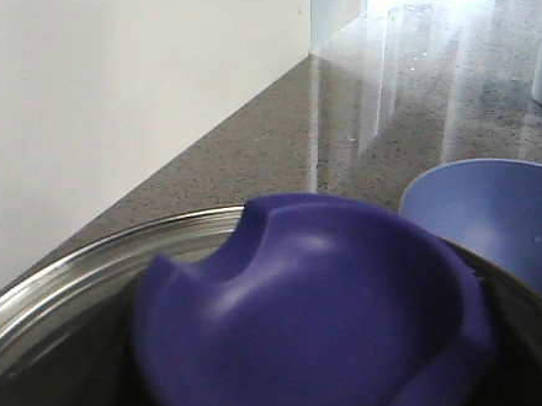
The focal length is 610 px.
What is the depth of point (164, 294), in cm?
9.8
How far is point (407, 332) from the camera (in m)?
0.100
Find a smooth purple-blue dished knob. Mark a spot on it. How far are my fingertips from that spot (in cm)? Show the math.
Where the fingertips would meet: pixel (316, 316), depth ≈ 11.6 cm
Smooth purple-blue dished knob: pixel (327, 340), depth ≈ 9.9 cm
Forward = object depth − fingertip depth = 9.9 − 11.6 = -1.7 cm
Right of the fingertips ≈ 0.2 cm
Down from the fingertips ≈ -0.1 cm
Distance = √(forward² + right² + down²) = √((-1.7)² + 0.2² + (-0.1)²) = 1.7 cm
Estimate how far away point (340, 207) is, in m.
0.114
